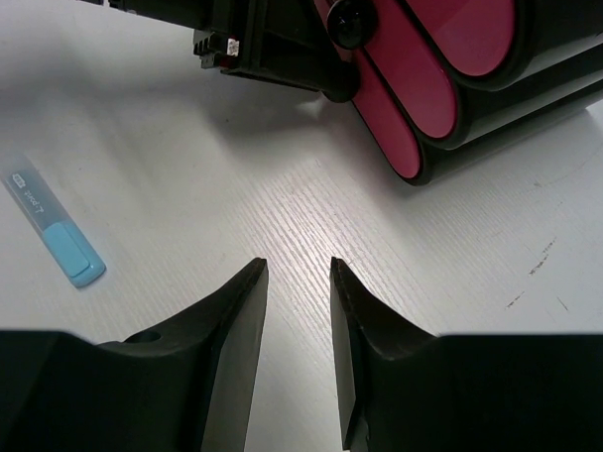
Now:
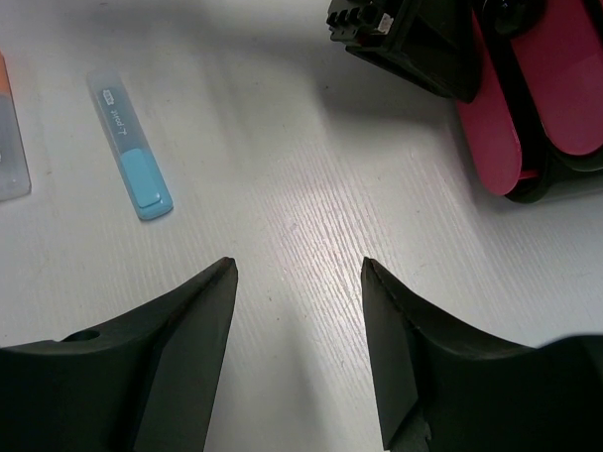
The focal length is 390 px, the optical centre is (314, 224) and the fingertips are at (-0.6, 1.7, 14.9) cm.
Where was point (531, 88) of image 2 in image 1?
[392, 86]
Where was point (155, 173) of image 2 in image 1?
[79, 240]
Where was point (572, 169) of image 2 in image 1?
[444, 150]
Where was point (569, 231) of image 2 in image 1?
[474, 198]
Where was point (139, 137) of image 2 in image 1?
[58, 210]
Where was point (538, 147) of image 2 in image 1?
[414, 134]
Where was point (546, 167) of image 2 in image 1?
[423, 152]
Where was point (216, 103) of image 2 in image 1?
[120, 159]
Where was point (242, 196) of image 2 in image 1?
[168, 241]
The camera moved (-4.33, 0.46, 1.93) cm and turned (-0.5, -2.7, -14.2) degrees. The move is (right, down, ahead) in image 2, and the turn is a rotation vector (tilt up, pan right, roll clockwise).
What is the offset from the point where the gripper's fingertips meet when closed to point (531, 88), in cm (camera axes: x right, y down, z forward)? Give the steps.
Match in image 1: (392, 86)
Lens distortion: small
Without the rotation = (392, 86) rotated by (0.5, 2.7, 14.2) degrees = (444, 106)
Shift in x = 444 - 531 = -87 px
Pixels from centre = 444 - 314 = 130 px
Depth = (focal length * move right - pixels from centre * move ahead) / shift = (390 * (-4.33) - 130 * 1.93) / (-87) = (-1688.7 - 250.9) / (-87) = -1939.6 / (-87) = 22.3 cm
Right of the camera ~ 12.5 cm
Down from the camera ~ -7.9 cm
Offset = (right, down, depth) - fingertips = (12.5, -7.9, 22.3) - (-0.6, 1.7, 14.9) = (13.1, -9.6, 7.4) cm
Would closing now pinch that exact spot? no
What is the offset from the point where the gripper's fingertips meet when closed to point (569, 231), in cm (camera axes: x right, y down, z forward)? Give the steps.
Match in image 1: (474, 198)
Lens distortion: small
Without the rotation = (474, 198) rotated by (0.5, 2.7, 14.2) degrees = (498, 237)
Shift in x = 498 - 569 = -71 px
Pixels from centre = 498 - 314 = 184 px
Depth = (focal length * move right - pixels from centre * move ahead) / shift = (390 * (-4.33) - 184 * 1.93) / (-71) = (-1688.7 - 355.12) / (-71) = -2043.82 / (-71) = 28.8 cm
Right of the camera ~ 19.1 cm
Down from the camera ~ 0.5 cm
Offset = (right, down, depth) - fingertips = (19.1, 0.5, 28.8) - (-0.6, 1.7, 14.9) = (19.7, -1.2, 13.9) cm
Would closing now pinch that exact spot? no
